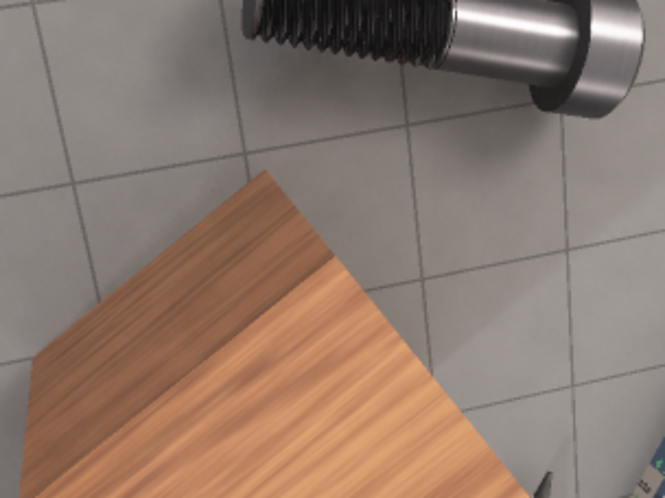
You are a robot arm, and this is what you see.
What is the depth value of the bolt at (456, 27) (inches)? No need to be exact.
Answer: approximately 7in
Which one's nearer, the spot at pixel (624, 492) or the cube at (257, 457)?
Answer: the cube at (257, 457)
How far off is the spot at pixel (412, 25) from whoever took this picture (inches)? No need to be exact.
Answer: approximately 7in
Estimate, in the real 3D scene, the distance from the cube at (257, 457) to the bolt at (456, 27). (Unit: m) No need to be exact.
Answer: approximately 0.08m
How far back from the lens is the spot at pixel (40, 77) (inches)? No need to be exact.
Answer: approximately 7in
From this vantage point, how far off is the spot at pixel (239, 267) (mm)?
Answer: approximately 168mm
